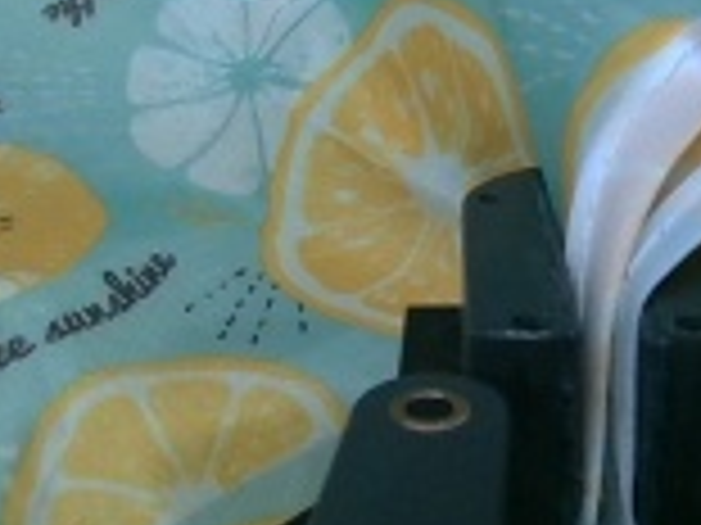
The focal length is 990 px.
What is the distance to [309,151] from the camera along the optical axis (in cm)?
14.1

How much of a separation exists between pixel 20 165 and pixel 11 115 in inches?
0.41

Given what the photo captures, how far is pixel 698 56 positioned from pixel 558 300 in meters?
0.028

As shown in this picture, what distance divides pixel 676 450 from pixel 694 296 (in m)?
0.013

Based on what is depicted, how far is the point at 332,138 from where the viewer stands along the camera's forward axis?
139 mm

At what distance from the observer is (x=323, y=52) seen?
0.475ft

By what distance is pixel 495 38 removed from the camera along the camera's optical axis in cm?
11.2

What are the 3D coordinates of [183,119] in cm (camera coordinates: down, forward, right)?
(-2.2, 15.2, -2.5)

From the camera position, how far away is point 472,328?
0.251ft

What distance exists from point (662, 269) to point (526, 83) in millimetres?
31

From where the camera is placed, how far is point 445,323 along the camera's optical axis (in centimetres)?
8.7

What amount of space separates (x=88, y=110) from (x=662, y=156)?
0.322 feet

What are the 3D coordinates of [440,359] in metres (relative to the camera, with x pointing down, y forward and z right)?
(0.008, 0.083, 0.008)

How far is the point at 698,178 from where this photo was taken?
0.275ft

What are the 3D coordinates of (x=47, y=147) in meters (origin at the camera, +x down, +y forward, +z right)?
(-0.017, 0.153, -0.044)

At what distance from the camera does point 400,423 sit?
0.067 m

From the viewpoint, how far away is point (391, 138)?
0.131m
